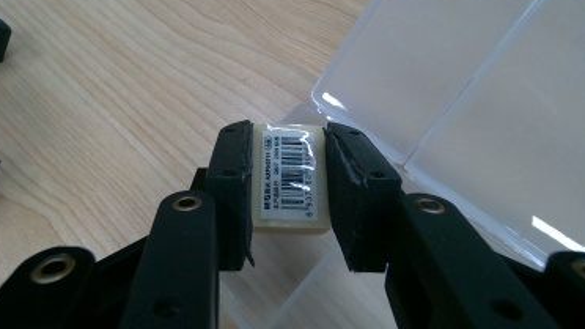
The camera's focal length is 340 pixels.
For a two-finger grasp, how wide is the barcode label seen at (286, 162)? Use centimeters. It measures about 1.4cm.
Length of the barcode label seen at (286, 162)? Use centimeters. It's about 2.5cm long.
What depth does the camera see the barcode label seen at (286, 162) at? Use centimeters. Approximately 9.2cm.
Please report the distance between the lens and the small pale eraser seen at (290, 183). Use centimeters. 9.0cm.
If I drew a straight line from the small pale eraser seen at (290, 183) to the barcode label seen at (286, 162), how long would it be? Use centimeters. Close to 0.6cm.
